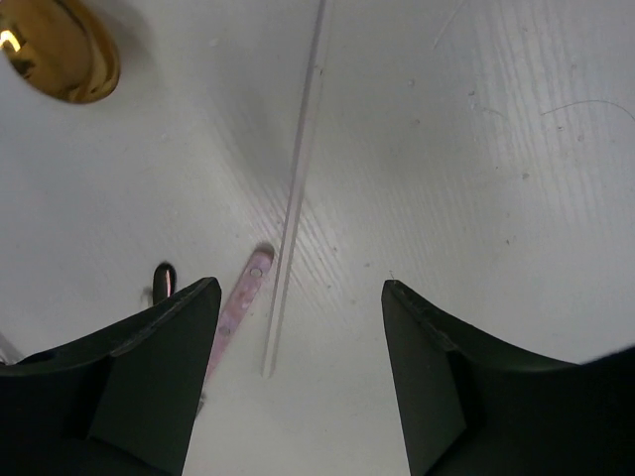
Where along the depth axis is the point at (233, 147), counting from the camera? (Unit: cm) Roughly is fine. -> 19 cm.
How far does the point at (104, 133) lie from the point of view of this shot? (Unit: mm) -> 185 mm.
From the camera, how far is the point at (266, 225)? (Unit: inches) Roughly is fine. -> 8 in.
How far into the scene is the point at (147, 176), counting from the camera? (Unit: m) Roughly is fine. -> 0.19 m.
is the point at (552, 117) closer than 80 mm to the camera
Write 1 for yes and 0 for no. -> 0
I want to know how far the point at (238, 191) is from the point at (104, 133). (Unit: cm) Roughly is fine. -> 7 cm.
